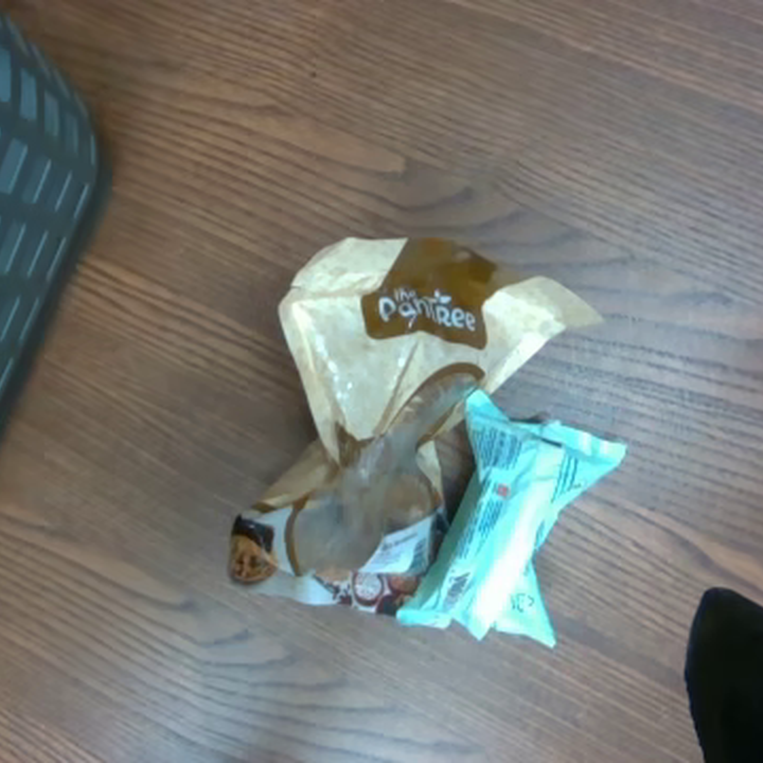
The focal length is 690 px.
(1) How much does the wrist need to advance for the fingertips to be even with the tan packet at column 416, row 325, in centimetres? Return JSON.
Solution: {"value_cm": 22}
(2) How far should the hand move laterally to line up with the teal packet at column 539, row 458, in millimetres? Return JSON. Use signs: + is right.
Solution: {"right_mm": 107}
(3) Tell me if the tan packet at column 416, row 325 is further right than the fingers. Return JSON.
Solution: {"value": true}
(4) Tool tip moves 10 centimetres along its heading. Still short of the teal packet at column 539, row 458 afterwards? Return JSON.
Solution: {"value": true}
